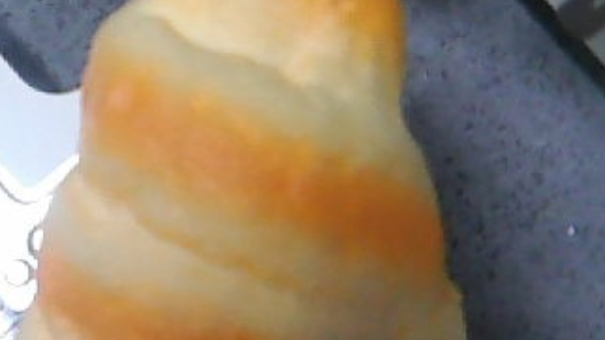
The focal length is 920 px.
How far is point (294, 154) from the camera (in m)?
0.114
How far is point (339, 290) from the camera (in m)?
0.116
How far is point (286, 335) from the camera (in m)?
0.111
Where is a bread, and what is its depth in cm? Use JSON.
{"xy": [243, 280], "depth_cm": 11.2}
